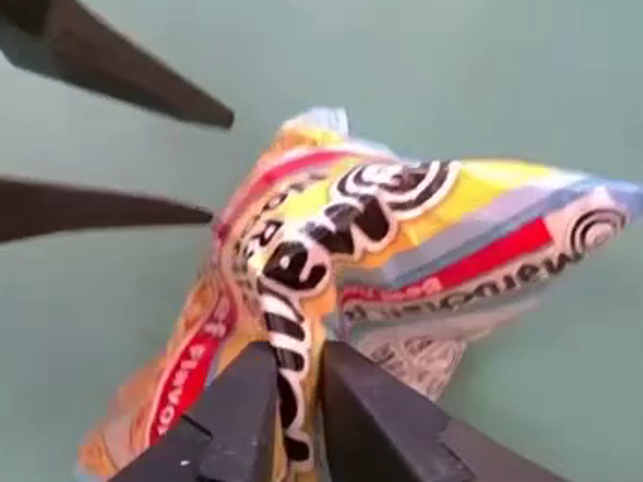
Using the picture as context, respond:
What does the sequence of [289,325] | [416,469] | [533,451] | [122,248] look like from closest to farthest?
[416,469] → [289,325] → [533,451] → [122,248]

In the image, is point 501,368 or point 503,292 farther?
point 501,368

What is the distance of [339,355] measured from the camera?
99 mm

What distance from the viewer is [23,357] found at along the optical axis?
0.225 metres

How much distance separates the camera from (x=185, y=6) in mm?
282

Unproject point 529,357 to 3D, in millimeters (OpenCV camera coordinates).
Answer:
(53, 30, 161)

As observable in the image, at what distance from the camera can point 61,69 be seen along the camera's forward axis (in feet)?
0.517

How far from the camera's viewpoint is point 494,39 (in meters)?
0.209

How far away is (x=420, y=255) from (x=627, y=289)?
0.254 feet

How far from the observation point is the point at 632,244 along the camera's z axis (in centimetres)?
16.5

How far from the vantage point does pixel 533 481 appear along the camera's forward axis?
62 mm

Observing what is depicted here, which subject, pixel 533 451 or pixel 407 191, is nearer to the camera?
pixel 407 191

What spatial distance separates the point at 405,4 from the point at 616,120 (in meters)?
0.088

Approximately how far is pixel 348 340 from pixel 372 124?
0.364 feet

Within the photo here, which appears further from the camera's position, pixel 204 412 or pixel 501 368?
pixel 501 368

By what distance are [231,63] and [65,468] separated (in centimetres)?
16.9

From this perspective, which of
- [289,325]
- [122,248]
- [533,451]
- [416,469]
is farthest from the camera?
[122,248]

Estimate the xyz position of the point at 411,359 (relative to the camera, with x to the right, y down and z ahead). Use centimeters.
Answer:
(1.9, 2.5, 13.1)

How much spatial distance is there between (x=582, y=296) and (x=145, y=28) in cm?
22.8

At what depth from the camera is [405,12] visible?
0.229 metres

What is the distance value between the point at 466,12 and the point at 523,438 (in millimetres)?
143

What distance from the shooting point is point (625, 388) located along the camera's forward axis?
15.0cm

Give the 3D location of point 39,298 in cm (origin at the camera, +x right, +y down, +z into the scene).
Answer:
(-11.5, 2.3, 23.5)
